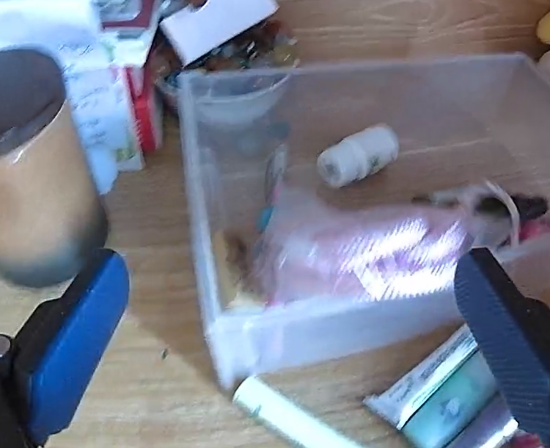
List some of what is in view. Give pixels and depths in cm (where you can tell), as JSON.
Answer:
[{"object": "white pill bottle", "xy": [358, 158], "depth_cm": 28.2}, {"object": "clear plastic bin", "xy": [366, 68]}, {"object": "pink bag", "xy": [351, 255], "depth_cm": 14.7}, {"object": "white stick", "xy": [336, 443], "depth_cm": 18.9}, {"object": "brown lidded mug", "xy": [14, 171], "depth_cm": 17.5}]

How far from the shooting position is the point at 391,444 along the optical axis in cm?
19.8

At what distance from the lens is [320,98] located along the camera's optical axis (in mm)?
287

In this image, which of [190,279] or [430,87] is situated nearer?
[190,279]

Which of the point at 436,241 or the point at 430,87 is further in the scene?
the point at 430,87

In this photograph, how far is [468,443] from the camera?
0.179m

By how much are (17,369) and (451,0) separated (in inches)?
16.74

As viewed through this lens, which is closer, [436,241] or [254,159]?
[436,241]

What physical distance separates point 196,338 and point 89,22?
0.559 feet

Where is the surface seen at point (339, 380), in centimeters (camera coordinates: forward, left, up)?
(22.1, -3.2, -8.1)

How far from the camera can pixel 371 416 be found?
20.8 centimetres

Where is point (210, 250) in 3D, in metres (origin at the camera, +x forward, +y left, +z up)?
(0.177, 0.025, -0.011)

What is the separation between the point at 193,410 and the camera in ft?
0.685

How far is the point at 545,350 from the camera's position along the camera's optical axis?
71 millimetres

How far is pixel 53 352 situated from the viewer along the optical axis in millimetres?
77

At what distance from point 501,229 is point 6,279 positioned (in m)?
0.287

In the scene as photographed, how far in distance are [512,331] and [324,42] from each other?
34.5 cm

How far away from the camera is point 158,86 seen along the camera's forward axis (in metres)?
0.292
